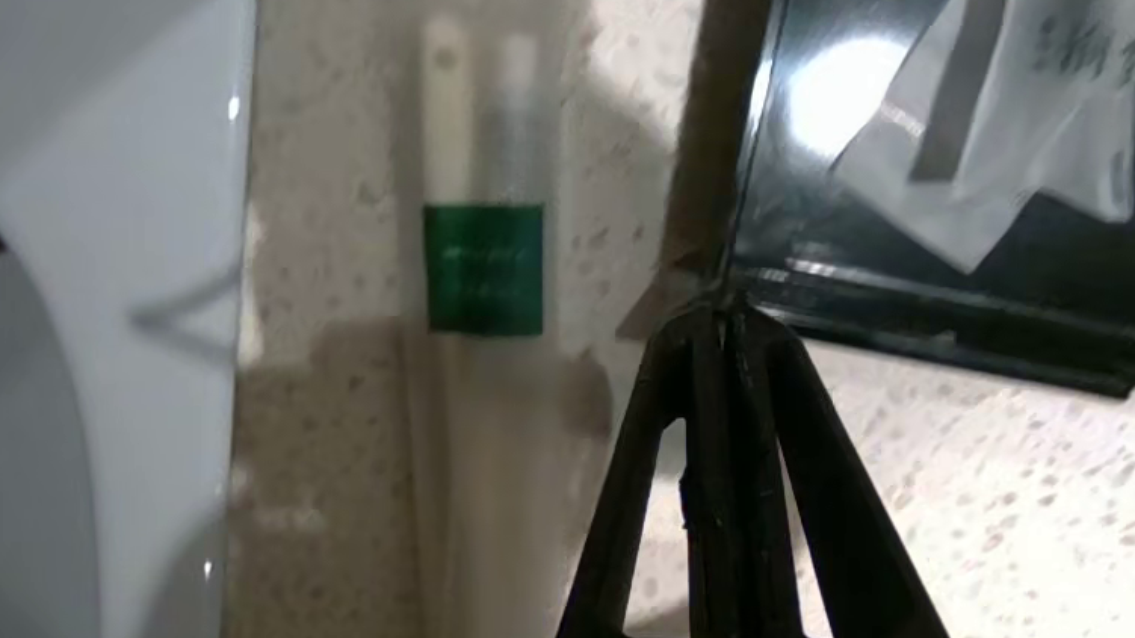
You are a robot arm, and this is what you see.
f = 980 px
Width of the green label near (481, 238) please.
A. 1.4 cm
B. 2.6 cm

B

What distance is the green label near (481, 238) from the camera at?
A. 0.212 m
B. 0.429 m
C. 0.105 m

A

